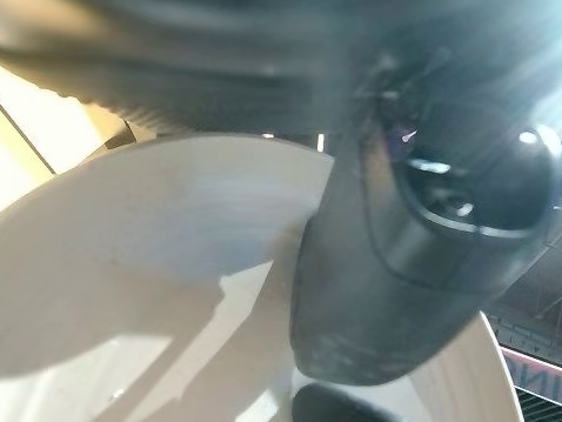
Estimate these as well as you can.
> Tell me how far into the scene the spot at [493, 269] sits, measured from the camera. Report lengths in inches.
Approximately 1.9 inches.
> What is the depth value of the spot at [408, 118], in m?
Approximately 0.061 metres.
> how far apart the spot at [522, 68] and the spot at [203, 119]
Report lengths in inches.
Approximately 3.0 inches.
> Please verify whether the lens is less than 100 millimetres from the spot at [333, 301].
Yes.
